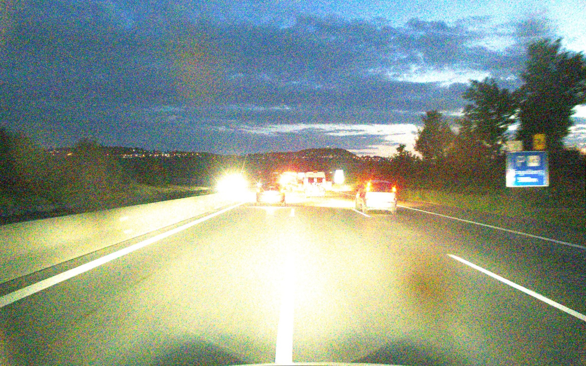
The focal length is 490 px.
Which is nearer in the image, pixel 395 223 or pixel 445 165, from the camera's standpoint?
pixel 395 223

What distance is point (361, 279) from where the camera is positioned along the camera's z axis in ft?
25.9

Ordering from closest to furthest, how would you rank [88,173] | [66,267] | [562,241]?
[66,267] < [562,241] < [88,173]

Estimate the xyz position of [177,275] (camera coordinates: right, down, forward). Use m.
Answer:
(-1.93, 1.45, 7.89)

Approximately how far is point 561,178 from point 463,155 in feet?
53.6

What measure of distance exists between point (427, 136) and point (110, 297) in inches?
2277

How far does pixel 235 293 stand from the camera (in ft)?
22.1

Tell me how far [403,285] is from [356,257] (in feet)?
9.59

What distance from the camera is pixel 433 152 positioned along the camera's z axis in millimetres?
59665

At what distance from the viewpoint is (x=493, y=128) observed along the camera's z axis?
1664 inches

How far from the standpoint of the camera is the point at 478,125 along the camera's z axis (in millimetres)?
43011

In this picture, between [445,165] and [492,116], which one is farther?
[445,165]

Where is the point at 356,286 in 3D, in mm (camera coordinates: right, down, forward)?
(863, 1504, 7282)

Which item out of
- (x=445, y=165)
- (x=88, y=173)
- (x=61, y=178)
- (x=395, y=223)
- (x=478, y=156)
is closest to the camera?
(x=395, y=223)

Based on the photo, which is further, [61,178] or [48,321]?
[61,178]

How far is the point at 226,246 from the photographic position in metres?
11.6

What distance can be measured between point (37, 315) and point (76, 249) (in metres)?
4.37

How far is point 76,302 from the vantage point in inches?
242

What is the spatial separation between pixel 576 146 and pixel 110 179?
64.5 meters

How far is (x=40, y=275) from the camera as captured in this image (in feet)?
25.4

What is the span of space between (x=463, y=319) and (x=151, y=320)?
11.4 ft

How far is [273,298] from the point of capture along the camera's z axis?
6438 millimetres

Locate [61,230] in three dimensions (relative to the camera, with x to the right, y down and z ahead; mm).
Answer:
(-4446, 899, 9276)
